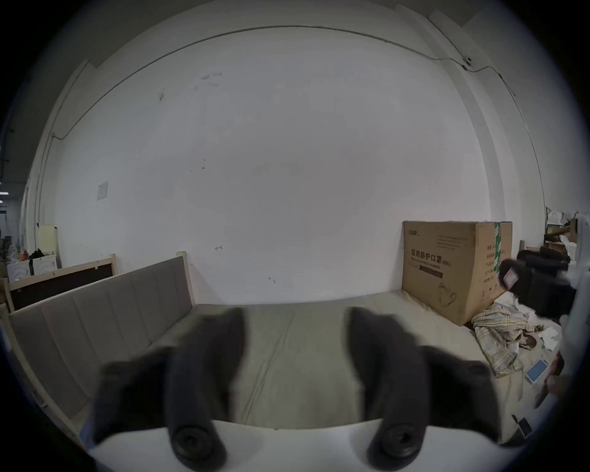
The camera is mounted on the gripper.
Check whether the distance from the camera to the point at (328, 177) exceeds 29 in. Yes.
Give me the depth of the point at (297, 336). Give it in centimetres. 70.7 cm.
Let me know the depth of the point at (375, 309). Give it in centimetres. 87.7 cm.
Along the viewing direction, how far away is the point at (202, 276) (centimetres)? 105.7 cm.
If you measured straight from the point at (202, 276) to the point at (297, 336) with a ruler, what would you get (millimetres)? 753 mm.
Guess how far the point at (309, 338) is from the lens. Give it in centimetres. 69.0 cm.
